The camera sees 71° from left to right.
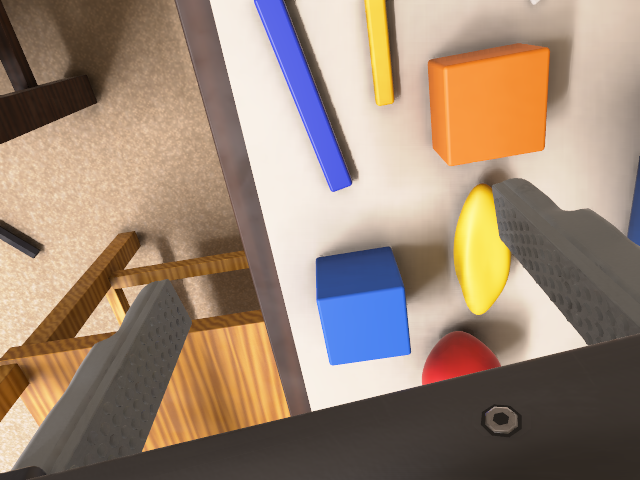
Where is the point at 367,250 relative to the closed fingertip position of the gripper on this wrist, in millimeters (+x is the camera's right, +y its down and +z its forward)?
(27, 1, 139)

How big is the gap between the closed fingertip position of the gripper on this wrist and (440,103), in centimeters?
12.1

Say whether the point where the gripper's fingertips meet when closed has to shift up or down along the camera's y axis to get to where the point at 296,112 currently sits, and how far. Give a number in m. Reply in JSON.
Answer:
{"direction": "up", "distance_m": 0.078}

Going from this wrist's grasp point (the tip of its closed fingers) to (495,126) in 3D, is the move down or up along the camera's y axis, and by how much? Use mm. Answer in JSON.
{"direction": "up", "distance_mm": 63}

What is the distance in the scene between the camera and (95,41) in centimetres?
92.6

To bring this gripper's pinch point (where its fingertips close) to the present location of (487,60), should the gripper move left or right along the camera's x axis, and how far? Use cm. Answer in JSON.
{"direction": "right", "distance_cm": 7.5}

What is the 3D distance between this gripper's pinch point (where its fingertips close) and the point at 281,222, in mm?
136

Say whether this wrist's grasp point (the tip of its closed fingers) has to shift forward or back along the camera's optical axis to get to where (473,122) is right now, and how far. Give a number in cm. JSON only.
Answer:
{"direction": "forward", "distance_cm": 7.1}

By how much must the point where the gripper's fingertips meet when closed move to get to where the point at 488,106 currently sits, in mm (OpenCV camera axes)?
(78, -71, 67)

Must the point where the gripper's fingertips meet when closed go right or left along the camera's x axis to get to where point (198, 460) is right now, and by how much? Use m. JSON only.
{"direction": "left", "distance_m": 0.021}

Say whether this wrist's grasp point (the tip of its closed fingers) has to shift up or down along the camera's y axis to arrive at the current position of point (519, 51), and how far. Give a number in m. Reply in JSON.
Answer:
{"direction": "up", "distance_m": 0.095}

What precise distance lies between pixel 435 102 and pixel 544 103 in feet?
0.171

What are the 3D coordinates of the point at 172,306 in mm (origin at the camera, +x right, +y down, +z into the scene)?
(-50, 22, 152)

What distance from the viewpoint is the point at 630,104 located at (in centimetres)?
25.5

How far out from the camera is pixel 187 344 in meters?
0.692

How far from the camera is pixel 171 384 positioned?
0.729 metres

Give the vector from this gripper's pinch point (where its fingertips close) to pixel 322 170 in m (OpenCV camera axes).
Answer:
(-0.002, -0.047, 0.110)

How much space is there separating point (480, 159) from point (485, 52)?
0.176 feet

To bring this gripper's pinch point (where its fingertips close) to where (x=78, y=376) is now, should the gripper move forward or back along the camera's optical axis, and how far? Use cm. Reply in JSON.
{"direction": "back", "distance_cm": 3.6}

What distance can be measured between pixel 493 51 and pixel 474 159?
0.054 metres
